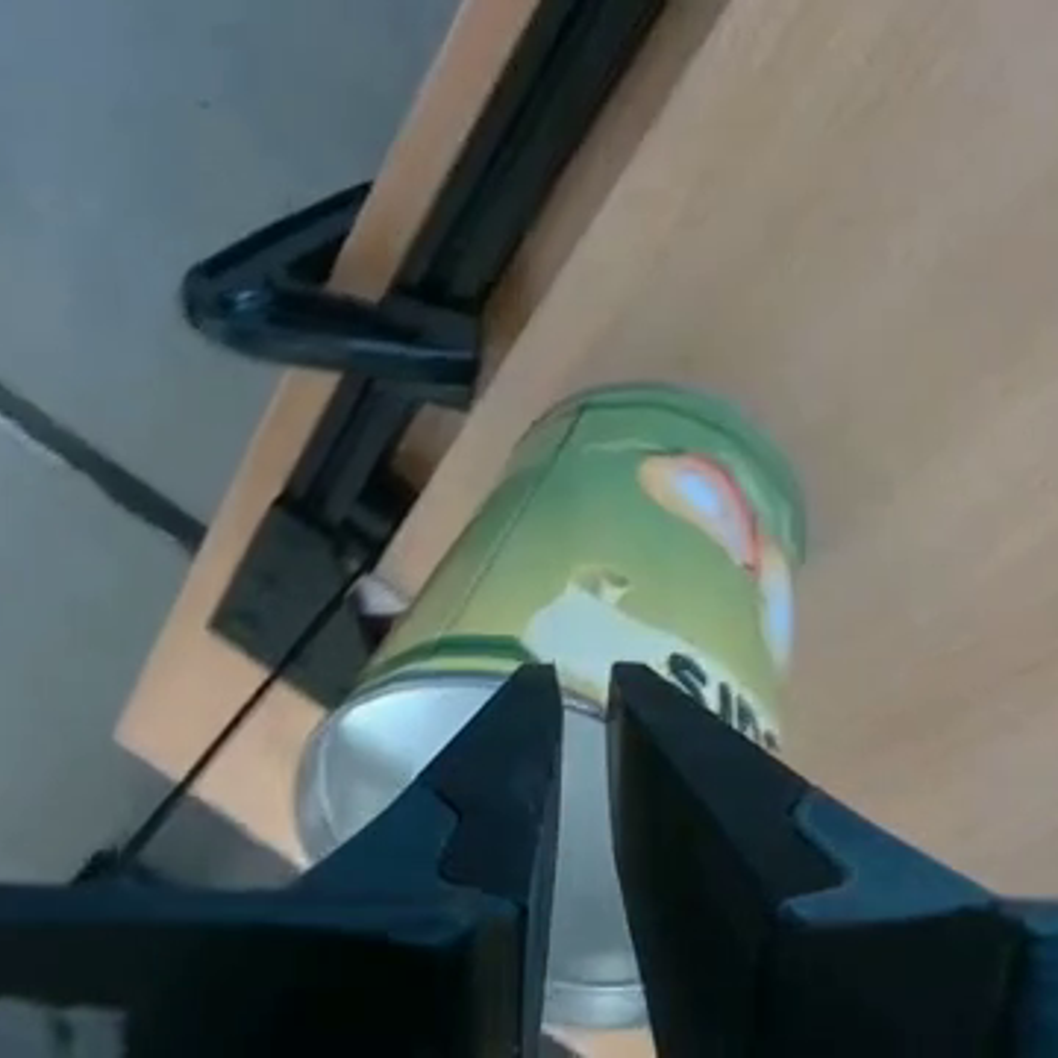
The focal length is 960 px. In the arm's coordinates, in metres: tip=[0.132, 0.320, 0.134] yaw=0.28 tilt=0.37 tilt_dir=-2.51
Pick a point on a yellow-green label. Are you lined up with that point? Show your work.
Yellow-green label: pixel (621, 559)
Spot straight below the gripper: (633, 584)
Error right in the image ≈ -0.003 m
Error up in the image ≈ 0.001 m
Image right, in the arm's axes = (cos(yaw), sin(yaw)) = (cos(0.28), sin(0.28)) = (0.961, 0.276)
Image up, in the arm's axes = (-sin(yaw), cos(yaw)) = (-0.276, 0.961)
Move = error right * image right + error up * image up = -0.003 * (0.961, 0.276) + 0.001 * (-0.276, 0.961) = (-0.003, 0.000) m
New position = tip + move = (0.132, 0.320) + (-0.003, 0.000) = (0.129, 0.320) m
Distance to move = sqrt((-0.003)^2 + 0.000^2) = 0.003 m
Lined up (within 0.02 m)? 0.003 < 0.02, so yes
